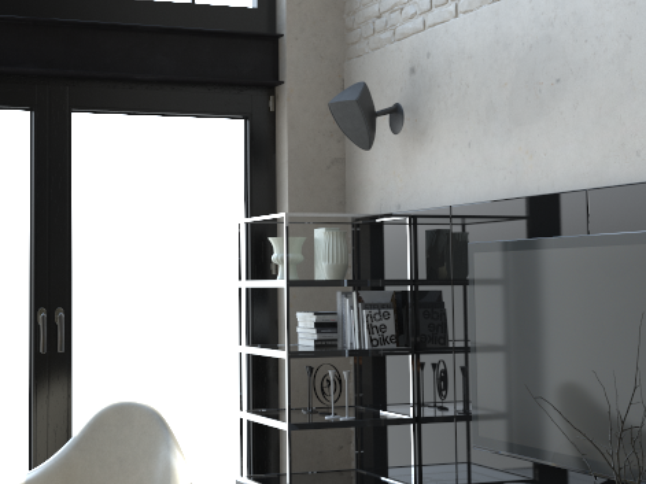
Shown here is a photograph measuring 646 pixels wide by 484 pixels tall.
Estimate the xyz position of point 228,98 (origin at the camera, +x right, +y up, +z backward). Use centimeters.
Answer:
(-46, 70, -590)

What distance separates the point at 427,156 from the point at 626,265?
1569mm

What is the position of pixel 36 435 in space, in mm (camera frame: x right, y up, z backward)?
(-1301, -879, -5454)

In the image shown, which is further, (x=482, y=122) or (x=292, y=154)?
(x=292, y=154)

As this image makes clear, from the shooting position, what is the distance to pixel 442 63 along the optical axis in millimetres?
5156

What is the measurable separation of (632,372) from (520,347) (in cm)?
60

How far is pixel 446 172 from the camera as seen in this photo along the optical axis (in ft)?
16.8

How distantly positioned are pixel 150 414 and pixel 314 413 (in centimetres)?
77

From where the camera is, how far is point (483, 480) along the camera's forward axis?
4.71m

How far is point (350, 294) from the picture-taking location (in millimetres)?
5373

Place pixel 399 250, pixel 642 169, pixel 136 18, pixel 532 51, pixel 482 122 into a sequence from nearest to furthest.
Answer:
pixel 642 169 → pixel 532 51 → pixel 482 122 → pixel 399 250 → pixel 136 18

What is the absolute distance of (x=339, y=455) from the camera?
234 inches

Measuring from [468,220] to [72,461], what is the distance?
6.09 feet

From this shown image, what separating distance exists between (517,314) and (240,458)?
5.38 feet

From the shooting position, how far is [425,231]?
16.7 ft

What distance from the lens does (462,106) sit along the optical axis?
5007 mm

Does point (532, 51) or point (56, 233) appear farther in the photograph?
point (56, 233)

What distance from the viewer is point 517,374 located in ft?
14.4

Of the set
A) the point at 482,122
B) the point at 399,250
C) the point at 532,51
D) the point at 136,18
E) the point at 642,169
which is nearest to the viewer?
the point at 642,169

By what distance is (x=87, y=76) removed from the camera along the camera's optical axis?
5574mm

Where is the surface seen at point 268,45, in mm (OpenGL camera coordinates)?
(-271, 968, -5959)

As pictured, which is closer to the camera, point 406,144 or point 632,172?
point 632,172

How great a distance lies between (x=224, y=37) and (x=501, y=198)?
180 centimetres
